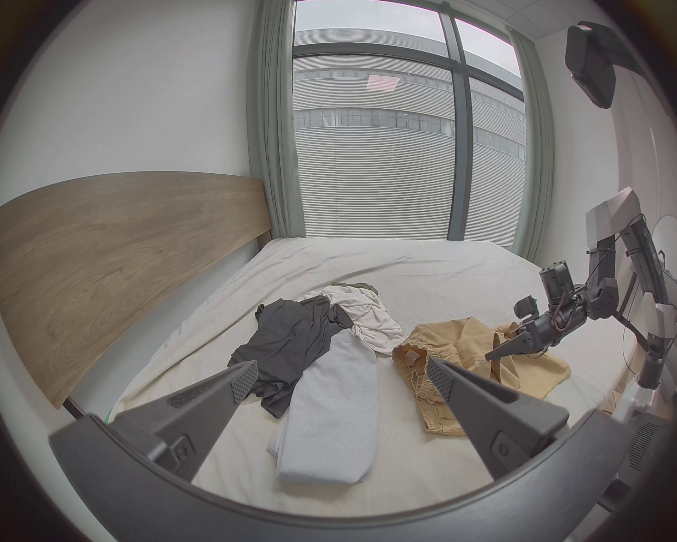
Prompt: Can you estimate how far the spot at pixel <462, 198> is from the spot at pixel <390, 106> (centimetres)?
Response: approx. 96.0 centimeters

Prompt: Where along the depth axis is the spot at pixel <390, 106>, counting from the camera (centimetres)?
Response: approx. 112.9 centimeters

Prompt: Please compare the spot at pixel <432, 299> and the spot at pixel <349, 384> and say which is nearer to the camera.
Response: the spot at pixel <349, 384>

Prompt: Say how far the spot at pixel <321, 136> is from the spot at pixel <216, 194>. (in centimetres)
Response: approx. 98.0 centimeters

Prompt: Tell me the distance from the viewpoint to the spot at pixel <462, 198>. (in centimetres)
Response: approx. 131.3 centimeters

